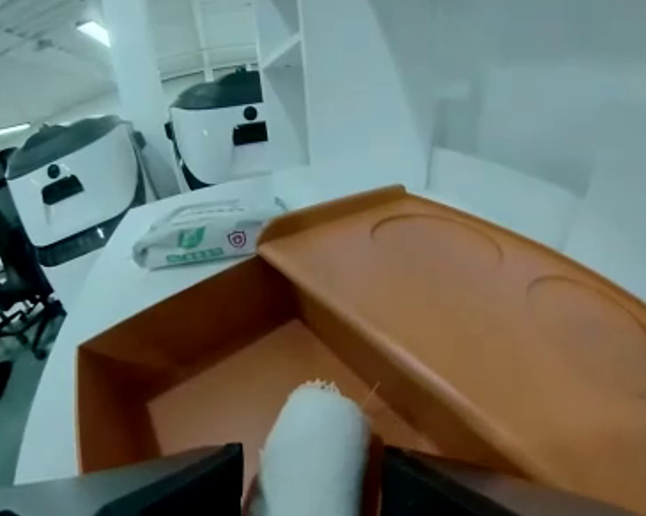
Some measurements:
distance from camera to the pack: 0.267 metres.
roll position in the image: (315, 456)
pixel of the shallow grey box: Shallow grey box not found.
